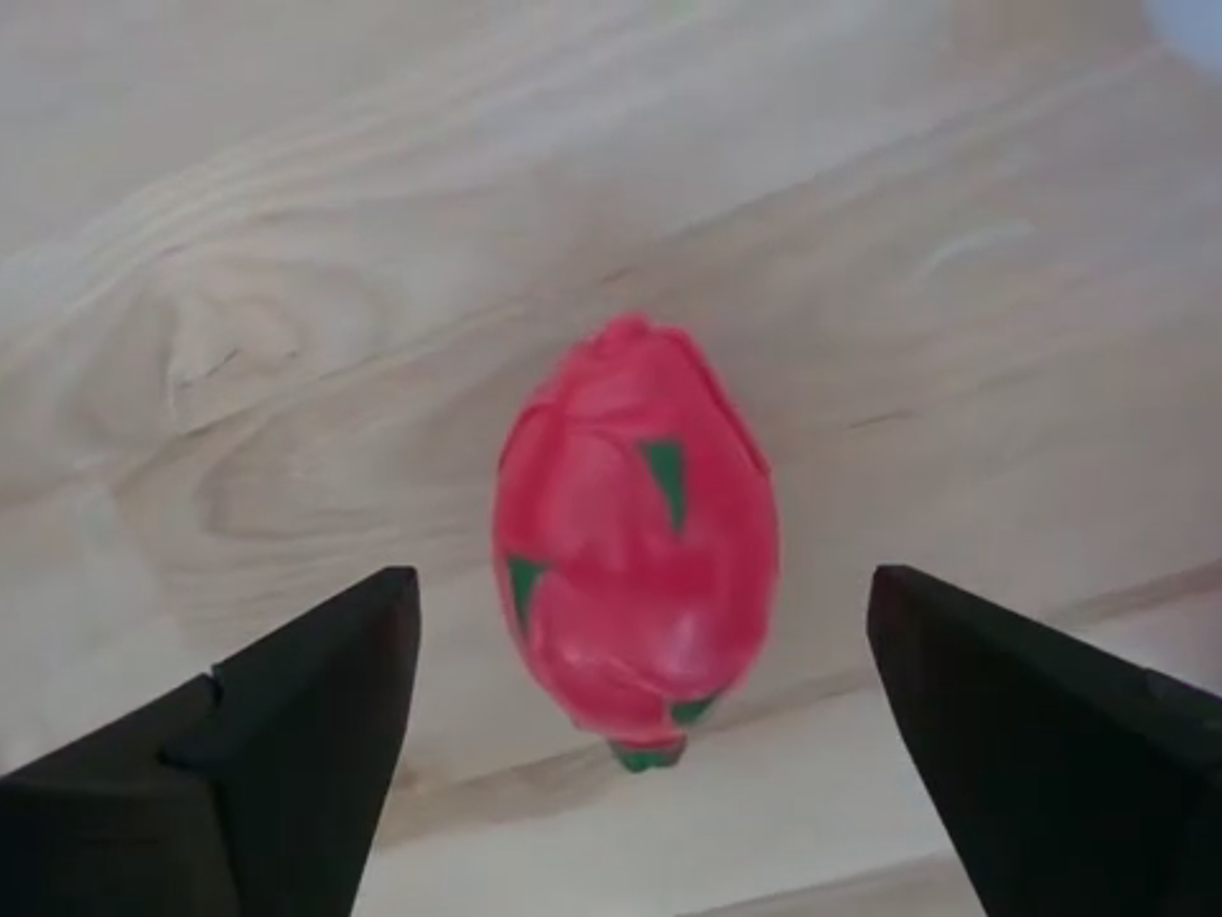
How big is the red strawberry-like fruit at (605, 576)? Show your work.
Real size ≈ 5.2 cm
Opposite edges: (529, 668), (740, 416)
Size in the image = sqrt((740 - 529)^2 + (668 - 416)^2) = 329 px
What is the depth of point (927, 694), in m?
0.092
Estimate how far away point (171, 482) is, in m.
0.175
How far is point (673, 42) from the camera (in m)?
0.143
